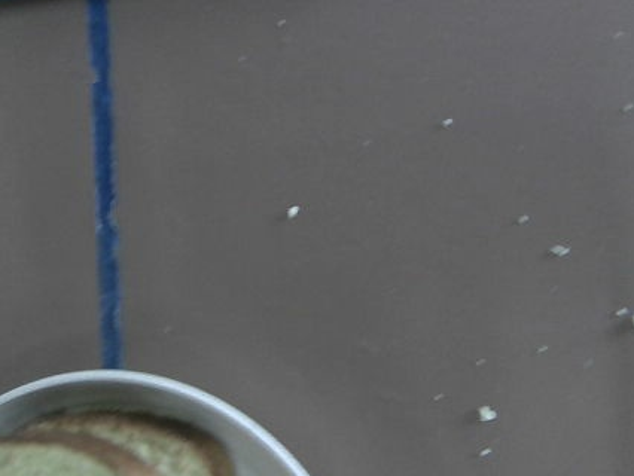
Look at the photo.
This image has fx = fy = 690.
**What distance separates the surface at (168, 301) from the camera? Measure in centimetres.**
28.5 centimetres from the camera.

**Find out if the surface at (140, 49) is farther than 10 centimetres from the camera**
Yes

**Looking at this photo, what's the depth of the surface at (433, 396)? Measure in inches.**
10.5 inches from the camera.

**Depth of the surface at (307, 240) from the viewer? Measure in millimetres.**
Looks like 276 millimetres.

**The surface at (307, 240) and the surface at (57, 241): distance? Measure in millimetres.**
roughly 109 millimetres

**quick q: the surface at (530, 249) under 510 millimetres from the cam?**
Yes

